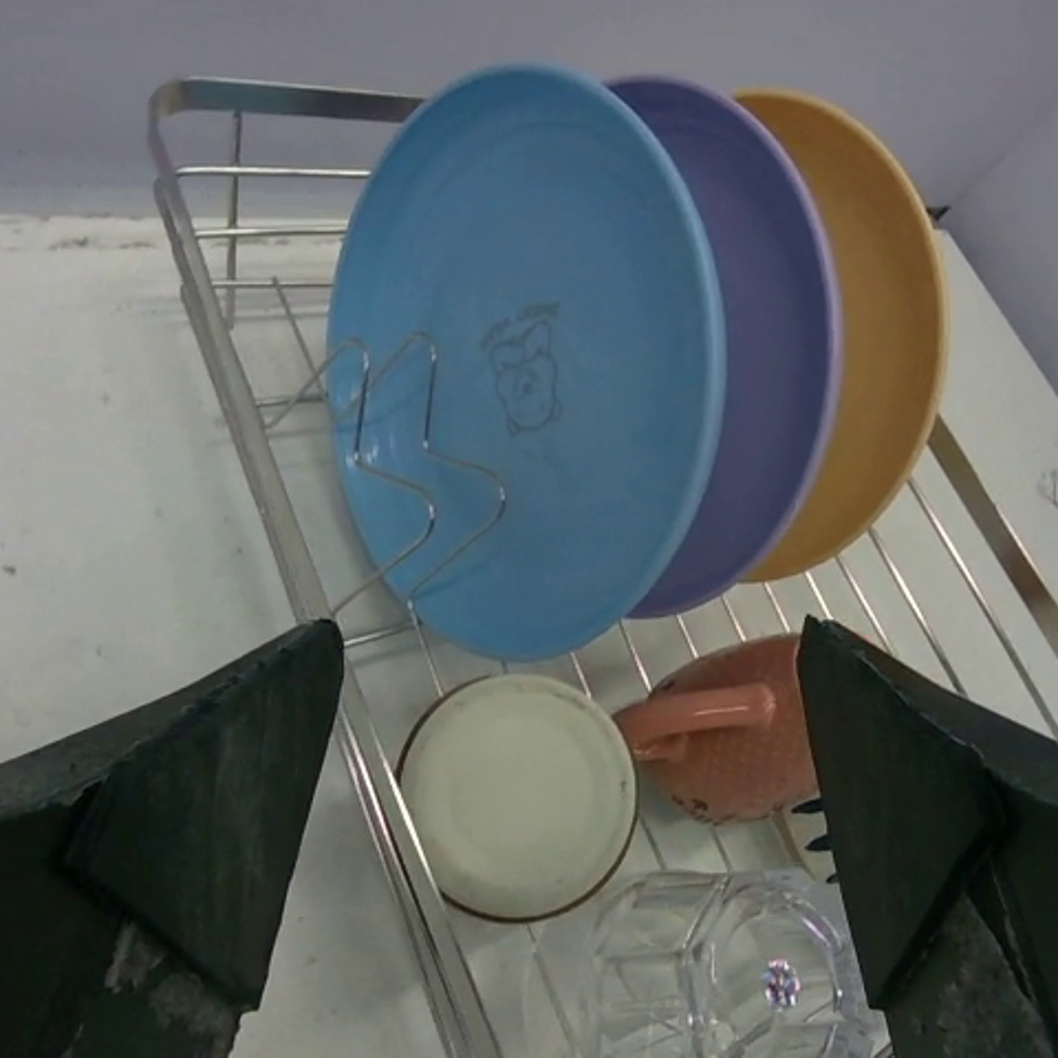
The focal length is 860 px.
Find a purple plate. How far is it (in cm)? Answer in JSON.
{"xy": [779, 285], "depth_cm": 27.6}
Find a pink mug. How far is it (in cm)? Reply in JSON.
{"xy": [715, 732], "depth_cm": 30.8}
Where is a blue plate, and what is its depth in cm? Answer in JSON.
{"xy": [530, 230], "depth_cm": 29.5}
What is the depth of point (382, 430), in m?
0.344
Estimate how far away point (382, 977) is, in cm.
29.5
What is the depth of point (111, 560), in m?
0.318
